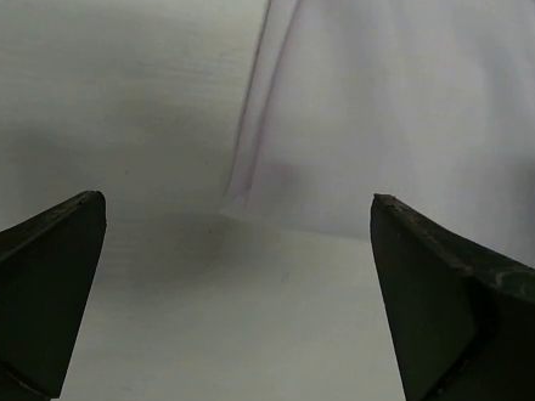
The horizontal offset in the image from the tool tip to the white cloth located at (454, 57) is 10 centimetres to the right.
The approach-axis offset between the TCP and the white cloth is 9 centimetres.
